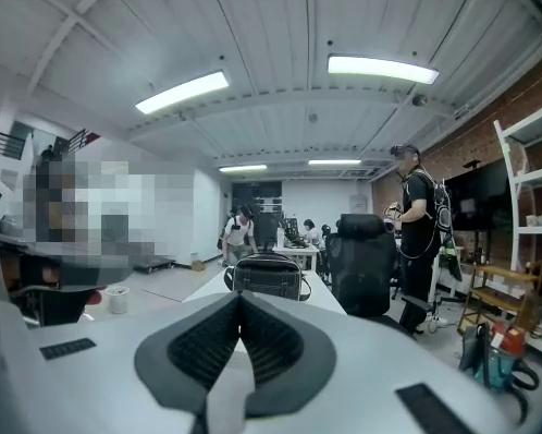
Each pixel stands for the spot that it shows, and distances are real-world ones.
* **dist the point at (x=243, y=272) to the point at (x=177, y=109):** 2.4 metres
* **distance camera to the point at (x=280, y=133):** 3.1 metres
* **depth at the point at (x=118, y=142):** 2.2 metres
* **the point at (x=152, y=136) observed depth:** 2.6 metres
* **the point at (x=243, y=272) z distance from camera:** 0.6 metres
